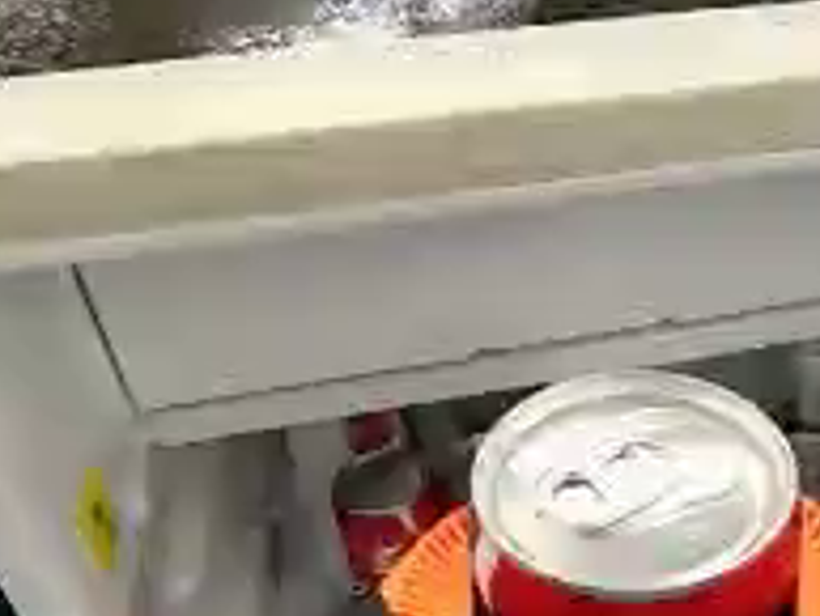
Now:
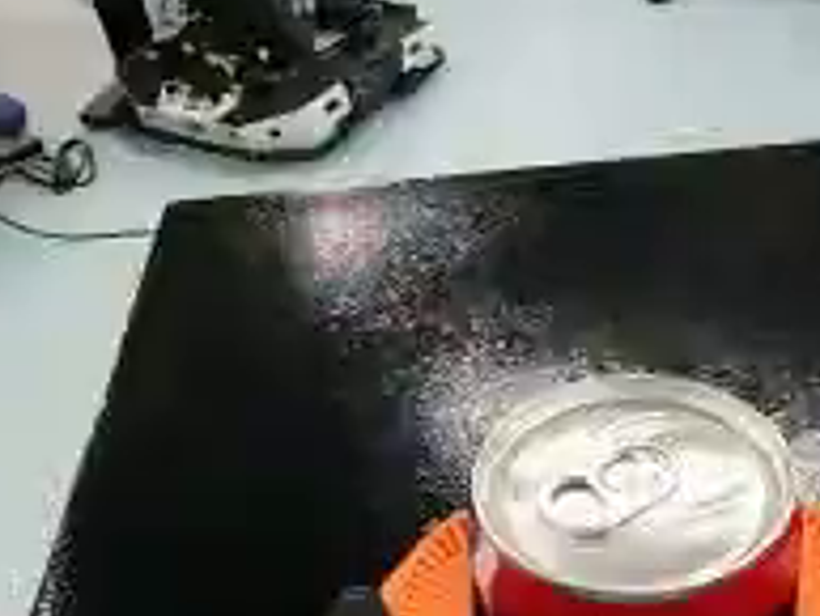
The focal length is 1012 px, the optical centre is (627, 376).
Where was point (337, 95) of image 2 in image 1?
hidden
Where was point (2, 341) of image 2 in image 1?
out of view
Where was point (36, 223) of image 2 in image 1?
out of view
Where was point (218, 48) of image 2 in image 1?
out of view
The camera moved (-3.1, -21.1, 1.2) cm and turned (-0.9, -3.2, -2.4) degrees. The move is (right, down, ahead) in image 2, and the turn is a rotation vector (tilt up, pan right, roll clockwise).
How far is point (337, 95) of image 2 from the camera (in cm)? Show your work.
Match in image 1: hidden, so can't triangulate
Estimated depth: about 214.5 cm
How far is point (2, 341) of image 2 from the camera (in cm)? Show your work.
Match in image 1: out of view, so can't triangulate
Estimated depth: about 169.2 cm
